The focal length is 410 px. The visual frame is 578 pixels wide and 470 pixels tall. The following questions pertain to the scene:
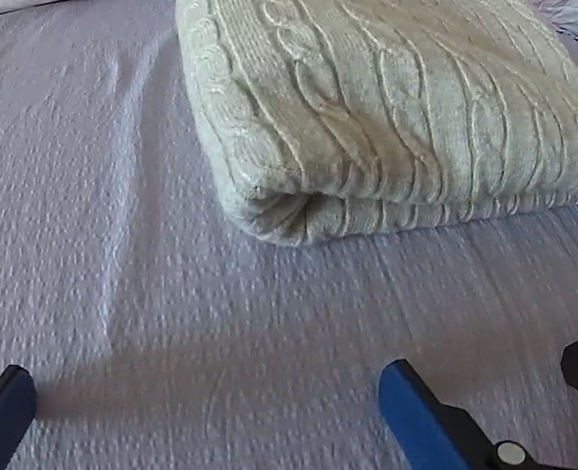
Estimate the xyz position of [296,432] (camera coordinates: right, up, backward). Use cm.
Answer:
(0.4, -5.3, -10.4)

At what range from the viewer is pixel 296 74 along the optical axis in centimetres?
12.2

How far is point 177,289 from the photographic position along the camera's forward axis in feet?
0.407

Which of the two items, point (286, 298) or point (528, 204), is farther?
point (528, 204)

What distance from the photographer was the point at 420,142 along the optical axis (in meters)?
0.131

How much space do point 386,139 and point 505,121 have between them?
0.054m

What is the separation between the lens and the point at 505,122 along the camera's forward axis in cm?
13.6

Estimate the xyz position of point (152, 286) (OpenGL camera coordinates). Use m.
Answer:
(-0.042, -0.016, -0.123)

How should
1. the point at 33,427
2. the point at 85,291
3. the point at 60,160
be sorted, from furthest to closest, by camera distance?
the point at 60,160 > the point at 85,291 > the point at 33,427

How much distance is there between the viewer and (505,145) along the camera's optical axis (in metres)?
0.137

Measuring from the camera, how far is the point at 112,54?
20.1cm

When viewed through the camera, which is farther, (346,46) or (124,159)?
(124,159)

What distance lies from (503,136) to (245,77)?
0.095 m

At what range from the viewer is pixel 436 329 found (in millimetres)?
131

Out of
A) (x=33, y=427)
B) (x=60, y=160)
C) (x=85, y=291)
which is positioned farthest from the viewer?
(x=60, y=160)

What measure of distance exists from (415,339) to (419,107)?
0.075 meters

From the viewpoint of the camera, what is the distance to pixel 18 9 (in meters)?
0.237

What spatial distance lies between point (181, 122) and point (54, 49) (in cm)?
11.5

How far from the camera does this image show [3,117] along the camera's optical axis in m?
0.159

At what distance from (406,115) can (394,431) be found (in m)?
0.096

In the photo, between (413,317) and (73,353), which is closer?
(73,353)

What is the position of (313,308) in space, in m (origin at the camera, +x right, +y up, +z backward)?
(0.008, -0.023, -0.128)

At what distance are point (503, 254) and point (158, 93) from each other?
0.169 meters
